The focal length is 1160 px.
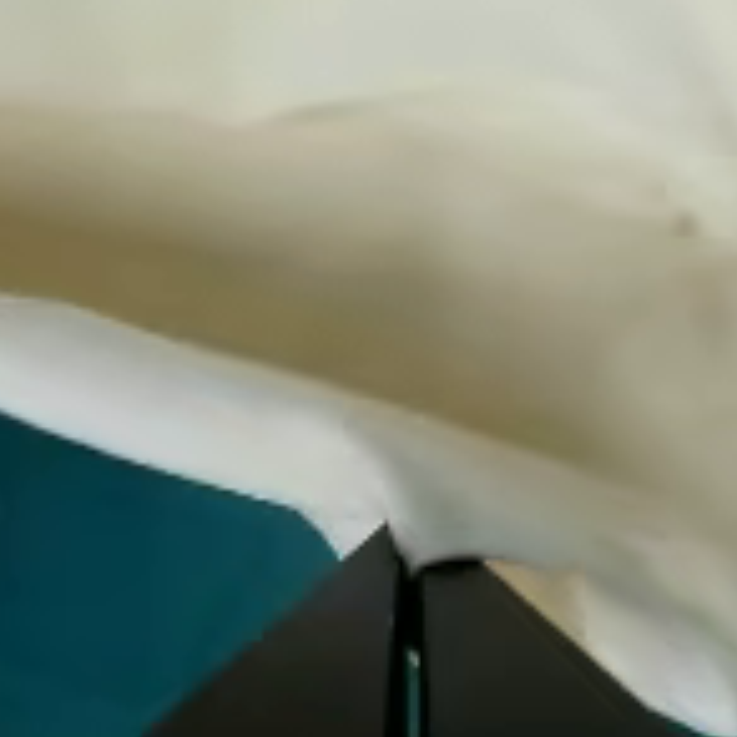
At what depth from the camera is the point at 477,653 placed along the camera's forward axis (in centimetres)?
12.0

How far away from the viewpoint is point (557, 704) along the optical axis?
0.109 m

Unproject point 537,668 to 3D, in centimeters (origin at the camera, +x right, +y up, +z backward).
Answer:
(1.7, -3.0, -11.6)

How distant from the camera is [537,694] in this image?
0.363ft

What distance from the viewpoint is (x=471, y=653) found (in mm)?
121

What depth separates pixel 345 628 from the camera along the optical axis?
0.127 meters

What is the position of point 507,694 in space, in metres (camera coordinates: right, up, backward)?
(0.013, -0.031, -0.111)

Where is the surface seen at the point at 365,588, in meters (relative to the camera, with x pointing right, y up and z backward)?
(0.000, -0.027, -0.140)

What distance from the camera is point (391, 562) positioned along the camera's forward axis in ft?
0.486

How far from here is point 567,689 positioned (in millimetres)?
112

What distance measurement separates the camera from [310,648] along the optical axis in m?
0.122

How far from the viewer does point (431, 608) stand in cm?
13.5
